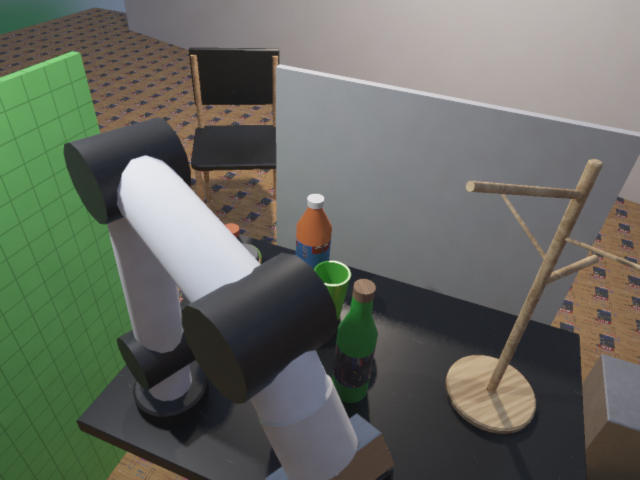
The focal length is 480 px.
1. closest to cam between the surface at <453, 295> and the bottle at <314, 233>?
the bottle at <314, 233>
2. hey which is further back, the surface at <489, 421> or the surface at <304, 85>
the surface at <304, 85>
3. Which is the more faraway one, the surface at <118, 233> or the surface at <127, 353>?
the surface at <127, 353>
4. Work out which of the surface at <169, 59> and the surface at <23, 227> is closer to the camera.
the surface at <23, 227>
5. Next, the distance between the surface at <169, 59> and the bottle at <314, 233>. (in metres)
4.311 m
